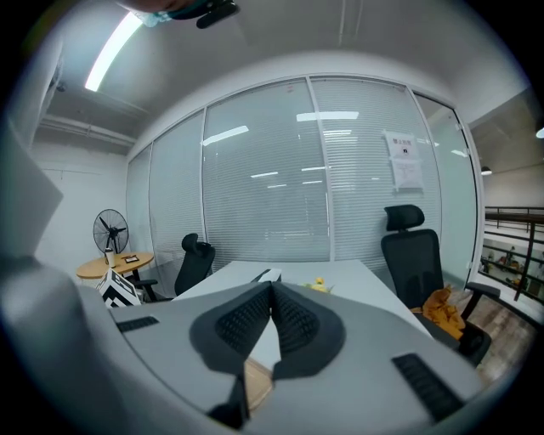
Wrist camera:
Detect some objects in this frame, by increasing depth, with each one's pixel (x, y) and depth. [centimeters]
1. yellow toy: [319, 285], 45.9 cm
2. black office chair: [198, 260], 93.3 cm

